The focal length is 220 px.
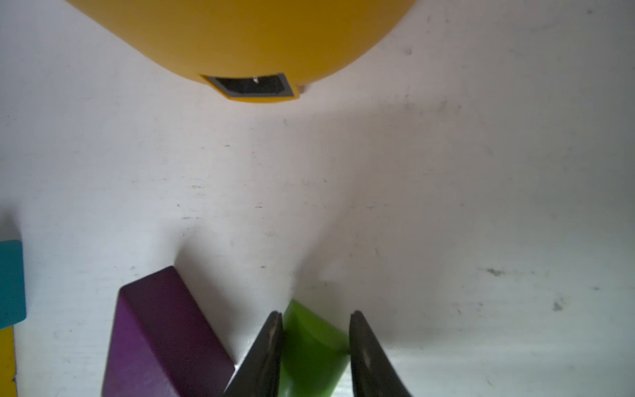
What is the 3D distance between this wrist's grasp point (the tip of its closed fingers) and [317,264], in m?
0.024

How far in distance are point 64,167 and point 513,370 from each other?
0.237m

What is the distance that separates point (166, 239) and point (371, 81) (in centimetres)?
12.3

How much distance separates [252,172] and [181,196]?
1.50 inches

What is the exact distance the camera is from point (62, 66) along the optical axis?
0.116 metres

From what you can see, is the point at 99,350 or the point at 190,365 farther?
the point at 99,350

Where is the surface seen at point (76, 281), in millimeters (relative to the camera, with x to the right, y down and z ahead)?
(-125, 41, 116)

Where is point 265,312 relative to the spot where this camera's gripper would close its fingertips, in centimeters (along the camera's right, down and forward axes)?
(-2.5, 0.2, 1.4)

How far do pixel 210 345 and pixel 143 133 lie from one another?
0.335 ft

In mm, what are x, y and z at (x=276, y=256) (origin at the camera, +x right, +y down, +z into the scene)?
(-19, 27, 108)

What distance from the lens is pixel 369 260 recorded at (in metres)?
0.105

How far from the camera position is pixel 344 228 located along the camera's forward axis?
0.105 m

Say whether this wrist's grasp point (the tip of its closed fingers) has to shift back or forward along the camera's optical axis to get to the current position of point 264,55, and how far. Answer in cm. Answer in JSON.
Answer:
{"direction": "back", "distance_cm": 2.6}

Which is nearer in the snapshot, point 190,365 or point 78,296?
point 190,365

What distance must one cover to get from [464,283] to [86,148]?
0.196 m

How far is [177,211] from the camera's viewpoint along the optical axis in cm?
11.1

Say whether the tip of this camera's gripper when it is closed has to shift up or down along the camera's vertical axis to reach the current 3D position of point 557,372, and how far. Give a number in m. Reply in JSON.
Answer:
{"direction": "down", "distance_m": 0.021}

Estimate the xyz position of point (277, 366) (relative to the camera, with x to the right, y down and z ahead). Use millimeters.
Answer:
(-15, 61, 86)

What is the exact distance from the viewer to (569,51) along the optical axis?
96 millimetres

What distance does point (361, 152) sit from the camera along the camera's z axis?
0.342 feet

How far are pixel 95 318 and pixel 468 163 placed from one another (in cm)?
19.8

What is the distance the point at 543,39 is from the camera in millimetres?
97

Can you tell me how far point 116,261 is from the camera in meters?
0.114

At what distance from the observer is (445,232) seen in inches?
4.00
